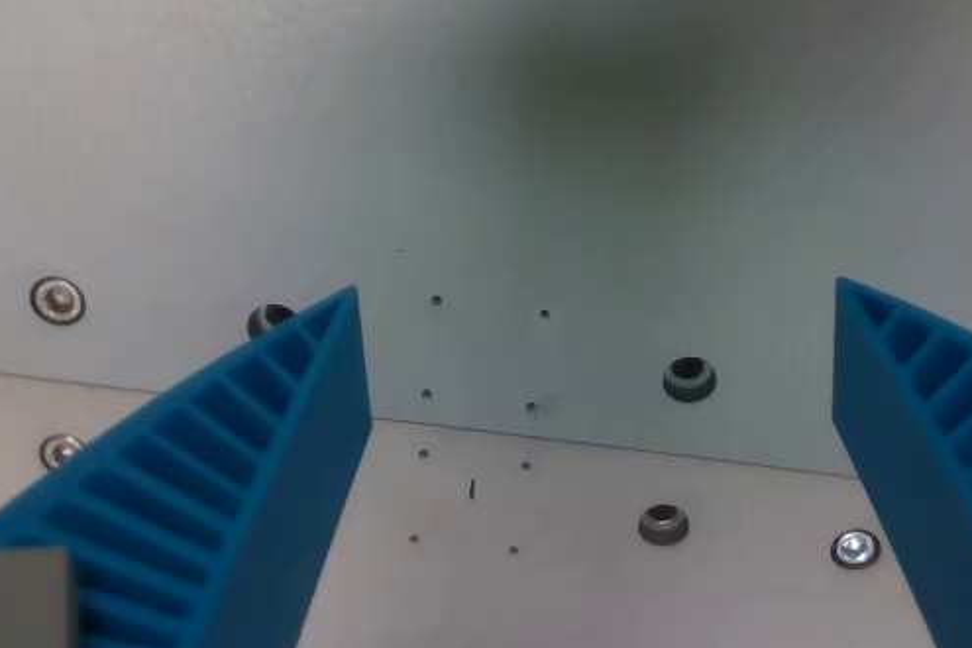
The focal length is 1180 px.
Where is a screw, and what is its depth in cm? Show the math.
Pixel: (57, 301)
Endpoints: (30, 301), (85, 301)
Size in the image = 85 - 30 = 55 px
True size ≈ 1.8 cm
Depth = focal length * true size / size in the image = 1180 * 1.8 / 55 = 38.6 cm
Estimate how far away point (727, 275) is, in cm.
39.5
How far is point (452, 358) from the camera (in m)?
0.407
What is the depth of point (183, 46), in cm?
36.4
